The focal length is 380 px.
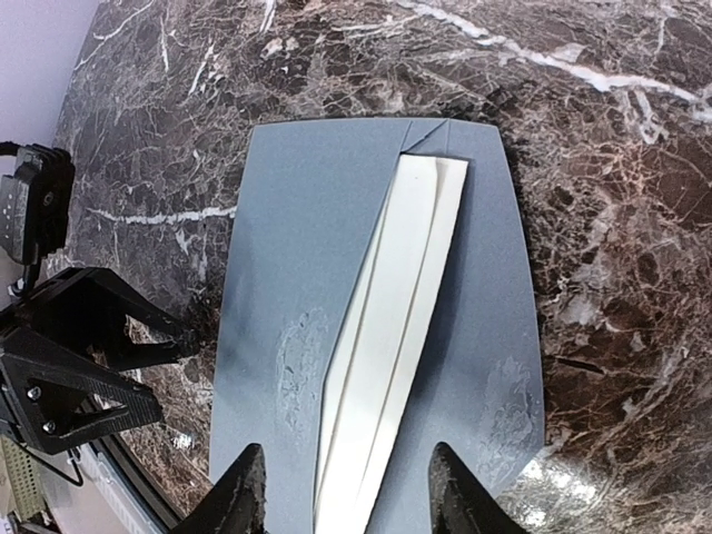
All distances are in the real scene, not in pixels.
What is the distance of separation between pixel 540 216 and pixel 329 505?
0.484 feet

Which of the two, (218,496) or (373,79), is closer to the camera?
(218,496)

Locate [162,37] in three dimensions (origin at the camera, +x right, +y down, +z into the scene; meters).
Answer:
(-0.161, -0.204, 0.268)

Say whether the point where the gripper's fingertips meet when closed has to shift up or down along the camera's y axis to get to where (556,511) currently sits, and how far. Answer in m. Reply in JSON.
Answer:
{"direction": "down", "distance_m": 0.041}

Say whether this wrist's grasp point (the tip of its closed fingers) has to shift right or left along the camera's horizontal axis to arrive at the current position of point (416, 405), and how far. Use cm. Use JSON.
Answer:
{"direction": "right", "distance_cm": 2.7}

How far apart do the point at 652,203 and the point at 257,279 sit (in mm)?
173

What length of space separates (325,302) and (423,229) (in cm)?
5.3

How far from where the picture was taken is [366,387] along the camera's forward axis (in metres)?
0.141

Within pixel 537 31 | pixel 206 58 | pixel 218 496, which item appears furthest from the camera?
pixel 206 58

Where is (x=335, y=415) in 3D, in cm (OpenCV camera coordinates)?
(-0.4, 6.1, 14.9)

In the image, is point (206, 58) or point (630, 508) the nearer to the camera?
point (630, 508)

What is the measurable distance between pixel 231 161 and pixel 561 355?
0.616 feet

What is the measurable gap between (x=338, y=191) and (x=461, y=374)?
0.089 m

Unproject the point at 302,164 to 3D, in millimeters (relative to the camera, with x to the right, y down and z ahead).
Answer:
(-20, -48, 173)

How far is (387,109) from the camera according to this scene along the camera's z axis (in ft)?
0.501

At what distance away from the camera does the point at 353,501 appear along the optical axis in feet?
0.466

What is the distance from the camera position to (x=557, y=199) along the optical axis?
0.384 feet

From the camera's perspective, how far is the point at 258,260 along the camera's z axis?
0.608ft

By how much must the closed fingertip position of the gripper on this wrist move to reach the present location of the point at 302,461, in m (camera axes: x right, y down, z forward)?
(-0.021, 0.039, 0.070)

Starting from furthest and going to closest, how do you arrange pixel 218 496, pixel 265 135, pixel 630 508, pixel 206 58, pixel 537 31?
pixel 206 58
pixel 265 135
pixel 537 31
pixel 630 508
pixel 218 496

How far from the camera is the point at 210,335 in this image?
0.688 feet

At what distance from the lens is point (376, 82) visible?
15.6cm

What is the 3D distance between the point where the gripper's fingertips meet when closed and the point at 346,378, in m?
0.054

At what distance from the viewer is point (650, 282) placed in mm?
99

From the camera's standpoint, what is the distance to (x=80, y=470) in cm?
36.0

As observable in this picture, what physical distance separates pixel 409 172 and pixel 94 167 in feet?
1.144
